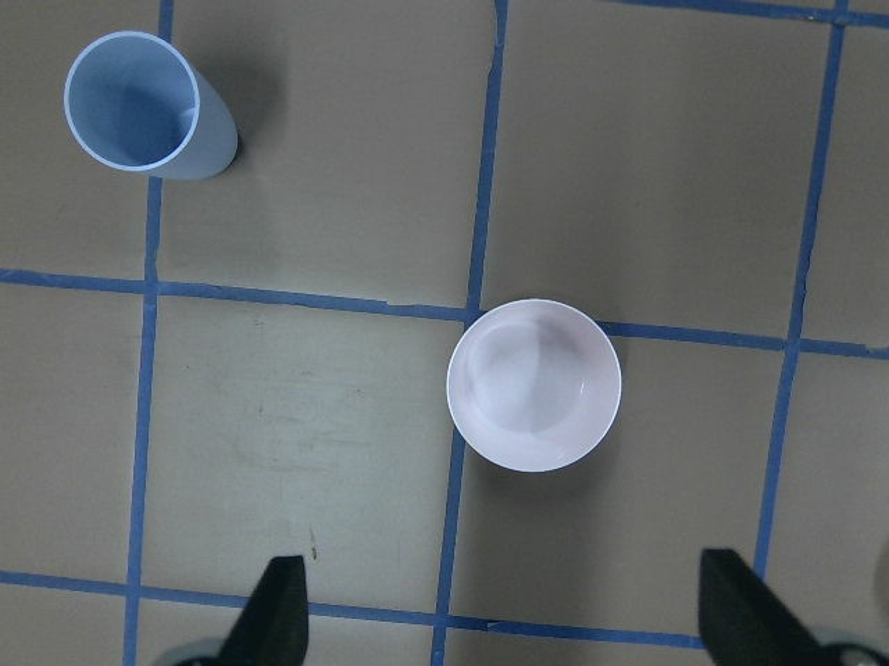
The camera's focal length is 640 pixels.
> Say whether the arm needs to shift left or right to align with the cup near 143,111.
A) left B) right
A
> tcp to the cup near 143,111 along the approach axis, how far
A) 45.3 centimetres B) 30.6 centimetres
B
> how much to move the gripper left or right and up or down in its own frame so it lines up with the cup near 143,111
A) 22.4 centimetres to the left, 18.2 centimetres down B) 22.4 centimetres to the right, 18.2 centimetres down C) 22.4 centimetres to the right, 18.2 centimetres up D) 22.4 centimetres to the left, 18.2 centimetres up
D
